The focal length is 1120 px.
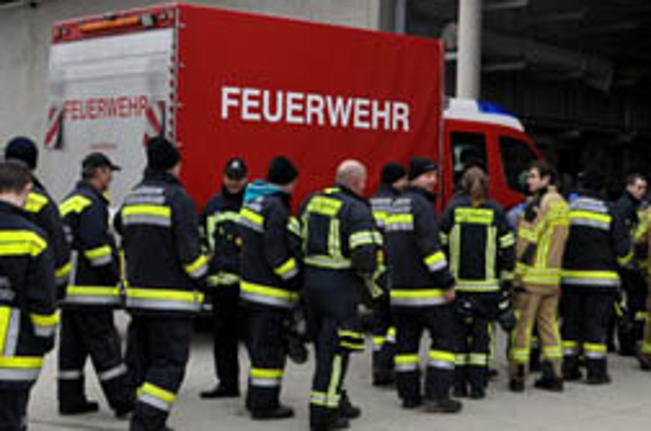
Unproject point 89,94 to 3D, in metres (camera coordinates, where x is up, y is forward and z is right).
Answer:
(1.20, 11.24, -2.32)

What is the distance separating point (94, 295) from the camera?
24.6 ft

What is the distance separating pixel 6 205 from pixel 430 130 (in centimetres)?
715

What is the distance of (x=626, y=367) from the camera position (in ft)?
34.4

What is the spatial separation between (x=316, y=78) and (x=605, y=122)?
1448 centimetres

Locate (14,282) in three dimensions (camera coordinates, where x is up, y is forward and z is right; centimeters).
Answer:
(-33, 557, -151)

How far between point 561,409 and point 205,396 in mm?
2738

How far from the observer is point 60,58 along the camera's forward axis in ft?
38.5

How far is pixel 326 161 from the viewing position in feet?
36.8

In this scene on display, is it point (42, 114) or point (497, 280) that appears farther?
point (42, 114)

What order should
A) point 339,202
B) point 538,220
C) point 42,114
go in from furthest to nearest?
point 42,114
point 538,220
point 339,202

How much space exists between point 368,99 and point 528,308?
3.43 meters

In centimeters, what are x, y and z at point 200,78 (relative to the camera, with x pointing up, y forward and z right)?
(125, 1030, -113)

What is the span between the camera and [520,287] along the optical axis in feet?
29.7

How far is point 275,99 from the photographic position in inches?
425

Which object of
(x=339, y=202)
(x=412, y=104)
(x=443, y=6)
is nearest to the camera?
(x=339, y=202)

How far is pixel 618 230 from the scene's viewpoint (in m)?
9.80

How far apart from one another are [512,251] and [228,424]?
8.31 feet

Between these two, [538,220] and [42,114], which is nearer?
[538,220]

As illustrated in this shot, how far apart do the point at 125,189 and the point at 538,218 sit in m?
4.01

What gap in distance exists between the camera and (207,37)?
34.0 feet

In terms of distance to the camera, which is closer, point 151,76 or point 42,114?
point 151,76

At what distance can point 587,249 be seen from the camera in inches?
364
